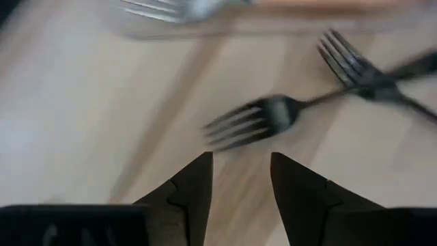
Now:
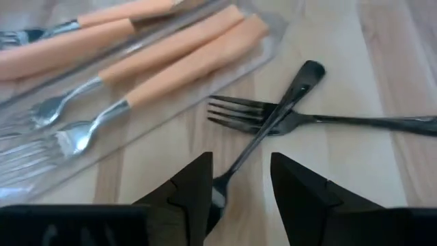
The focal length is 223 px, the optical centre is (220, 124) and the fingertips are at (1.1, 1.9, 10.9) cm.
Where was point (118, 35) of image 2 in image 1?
out of view
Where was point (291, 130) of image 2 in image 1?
[382, 100]
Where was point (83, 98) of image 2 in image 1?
out of view
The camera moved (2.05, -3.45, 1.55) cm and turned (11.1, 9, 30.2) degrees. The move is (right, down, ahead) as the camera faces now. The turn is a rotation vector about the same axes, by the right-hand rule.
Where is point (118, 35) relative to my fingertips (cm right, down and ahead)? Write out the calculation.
Same point in image 1: out of view, so can't triangulate
Depth ≈ 15.9 cm
Right of the camera = (x - centre x) * depth / focal length = (118 - 220) * 15.9 / 223 = -7.3 cm
Down from the camera = (y - centre y) * depth / focal length = (35 - 124) * 15.9 / 223 = -6.3 cm
Offset = (right, down, depth) - fingertips = (-7.3, -6.3, 15.9) - (1.1, 1.9, 10.9) = (-8.4, -8.2, 5.0) cm
Between the fingers? no
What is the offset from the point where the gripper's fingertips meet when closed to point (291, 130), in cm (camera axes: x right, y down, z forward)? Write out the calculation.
Same point in image 1: (382, 100)
Lens distortion: small
Corrected for the turn = (382, 100) rotated by (-11.1, -9, -30.2) degrees = (312, 81)
Parallax in y = 81 - 130 = -49 px
Pixels from centre = 81 - 124 = -43 px
Depth = (focal length * move down - pixels from centre * move ahead) / parallax = (223 * (-3.45) - (-43) * 1.55) / (-49) = (-769.35 - (-66.65)) / (-49) = -702.7 / (-49) = 14.3 cm
Right of the camera = (x - centre x) * depth / focal length = (291 - 220) * 14.3 / 223 = 4.6 cm
Down from the camera = (y - centre y) * depth / focal length = (130 - 124) * 14.3 / 223 = 0.4 cm
Offset = (right, down, depth) - fingertips = (4.6, 0.4, 14.3) - (1.1, 1.9, 10.9) = (3.5, -1.5, 3.4) cm
Between the fingers? no
